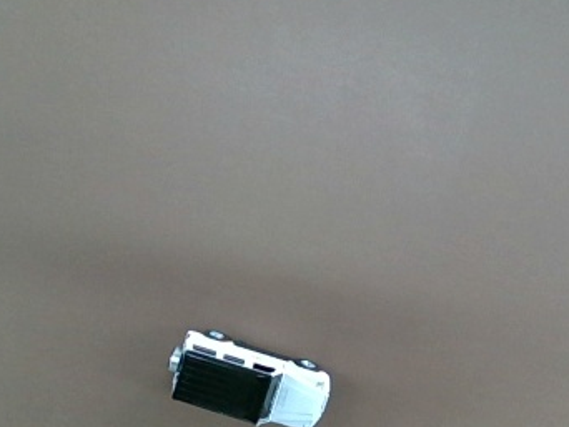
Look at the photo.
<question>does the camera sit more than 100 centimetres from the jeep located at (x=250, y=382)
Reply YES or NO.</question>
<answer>NO</answer>
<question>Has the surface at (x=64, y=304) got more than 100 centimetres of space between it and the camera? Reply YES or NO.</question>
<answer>NO</answer>
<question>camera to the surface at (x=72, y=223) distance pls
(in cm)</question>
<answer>54.7 centimetres</answer>
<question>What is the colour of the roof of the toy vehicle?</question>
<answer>The roof of the toy vehicle is black.</answer>
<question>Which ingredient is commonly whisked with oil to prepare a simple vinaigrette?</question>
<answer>Vinegar</answer>
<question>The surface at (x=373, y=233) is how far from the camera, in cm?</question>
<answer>53.7 centimetres</answer>
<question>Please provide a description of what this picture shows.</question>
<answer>The picture shows a white toy vehicle with a black roof near the bottom of an otherwise empty, plain brownish surface.</answer>
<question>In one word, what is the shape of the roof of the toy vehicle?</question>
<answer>Rectangular</answer>
